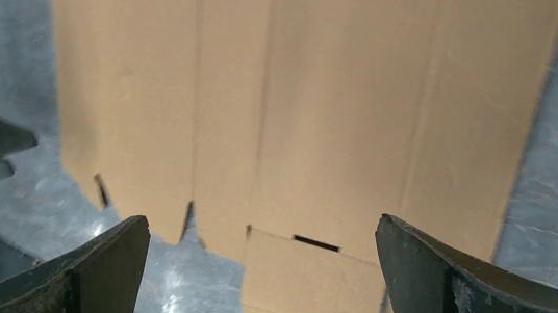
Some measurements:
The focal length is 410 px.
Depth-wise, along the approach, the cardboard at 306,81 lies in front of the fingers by 11 cm.
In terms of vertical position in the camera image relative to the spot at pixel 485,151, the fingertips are further down.
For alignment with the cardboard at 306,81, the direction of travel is right.
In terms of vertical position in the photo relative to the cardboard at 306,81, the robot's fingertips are further down.
